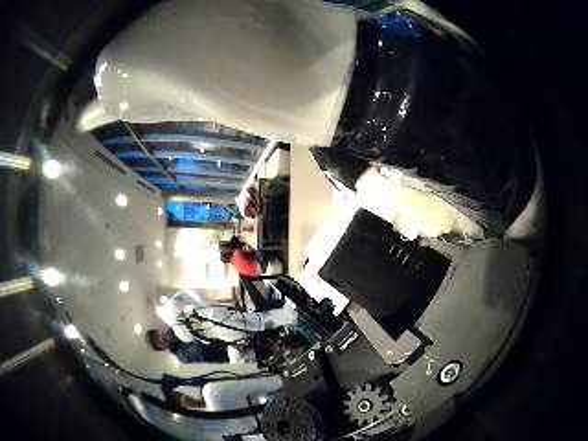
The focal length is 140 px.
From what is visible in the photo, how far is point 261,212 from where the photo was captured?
1.67 metres

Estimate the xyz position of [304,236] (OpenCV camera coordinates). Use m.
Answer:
(0.055, 0.101, 0.724)

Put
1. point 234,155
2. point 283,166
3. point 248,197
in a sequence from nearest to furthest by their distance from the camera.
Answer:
point 248,197, point 283,166, point 234,155

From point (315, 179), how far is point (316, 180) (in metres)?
0.02

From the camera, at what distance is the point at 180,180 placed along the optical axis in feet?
13.74

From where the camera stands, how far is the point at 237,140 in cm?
284.0

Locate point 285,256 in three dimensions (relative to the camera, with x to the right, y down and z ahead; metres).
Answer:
(-0.134, 0.668, 2.298)

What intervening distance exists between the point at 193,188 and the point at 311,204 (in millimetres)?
6362

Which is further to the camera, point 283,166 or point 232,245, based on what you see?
point 232,245

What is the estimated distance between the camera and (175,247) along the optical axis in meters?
4.86

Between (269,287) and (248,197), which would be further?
(248,197)

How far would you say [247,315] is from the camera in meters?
0.51

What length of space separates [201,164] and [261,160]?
2.17 m

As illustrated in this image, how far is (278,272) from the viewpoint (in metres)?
2.20

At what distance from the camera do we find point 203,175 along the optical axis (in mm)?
4472

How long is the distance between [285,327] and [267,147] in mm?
3179

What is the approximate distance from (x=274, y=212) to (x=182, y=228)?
17.712 ft

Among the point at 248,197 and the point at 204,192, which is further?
the point at 204,192

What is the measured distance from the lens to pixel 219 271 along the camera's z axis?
5.38 metres

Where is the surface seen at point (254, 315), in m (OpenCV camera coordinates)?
(-0.179, 0.450, 0.539)

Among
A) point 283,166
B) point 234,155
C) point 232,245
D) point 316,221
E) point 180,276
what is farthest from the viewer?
point 180,276

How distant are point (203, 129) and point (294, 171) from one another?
2.97m

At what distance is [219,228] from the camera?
19.759ft
